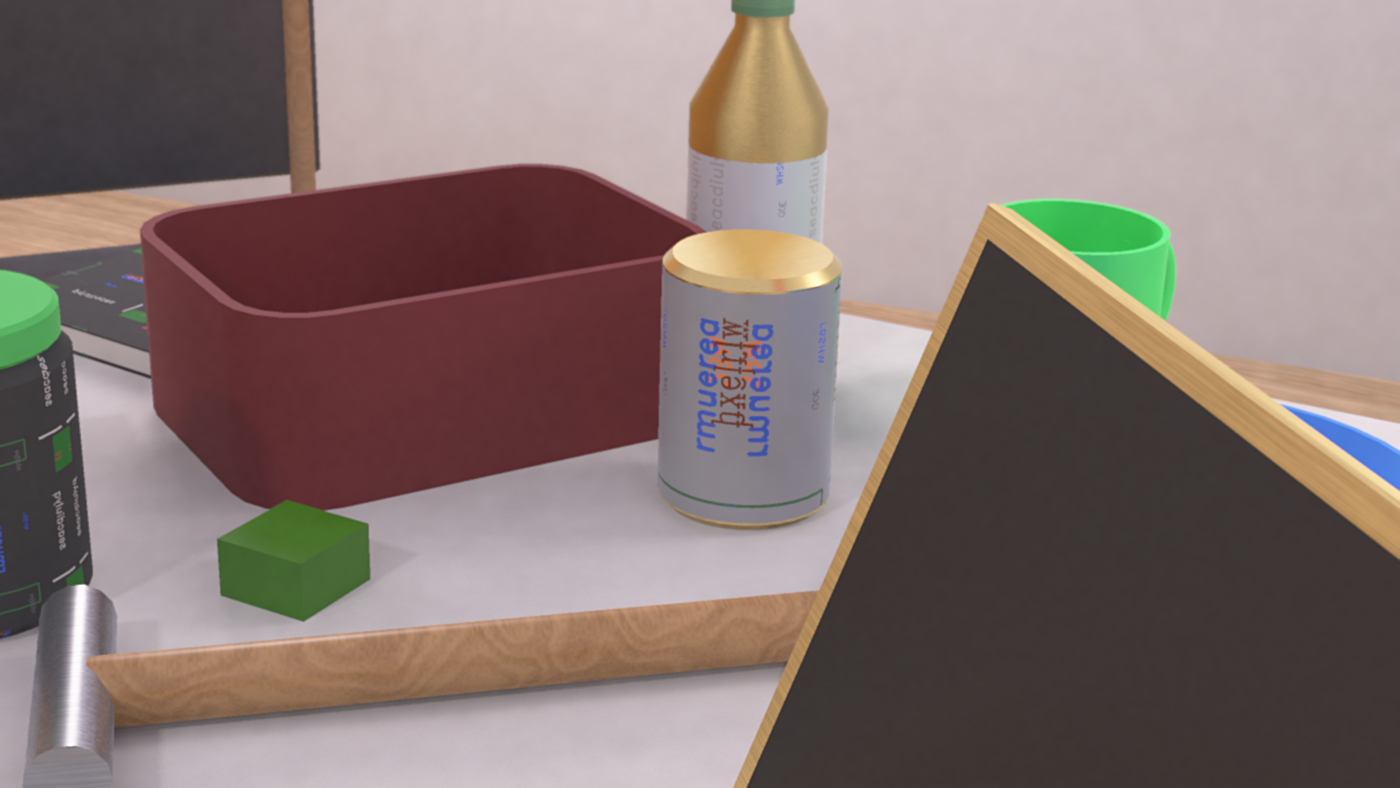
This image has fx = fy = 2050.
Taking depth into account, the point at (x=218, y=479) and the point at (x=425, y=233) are 19.7 centimeters apart.
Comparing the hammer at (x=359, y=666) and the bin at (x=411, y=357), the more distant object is the bin.
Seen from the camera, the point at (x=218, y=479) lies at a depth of 88.5 centimeters.
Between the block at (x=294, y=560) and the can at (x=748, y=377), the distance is 19.3 centimeters.
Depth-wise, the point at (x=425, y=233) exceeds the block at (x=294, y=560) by 26.4 centimeters.
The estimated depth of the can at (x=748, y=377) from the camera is 82.4 centimeters.
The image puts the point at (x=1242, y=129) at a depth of 320.5 centimeters.
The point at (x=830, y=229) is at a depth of 350.9 centimeters.
